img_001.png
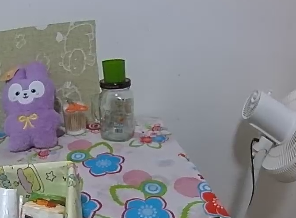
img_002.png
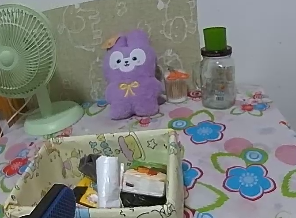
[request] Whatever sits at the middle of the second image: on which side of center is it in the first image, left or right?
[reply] Left
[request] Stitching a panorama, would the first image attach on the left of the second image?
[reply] No
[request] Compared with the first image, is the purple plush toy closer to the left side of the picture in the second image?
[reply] No
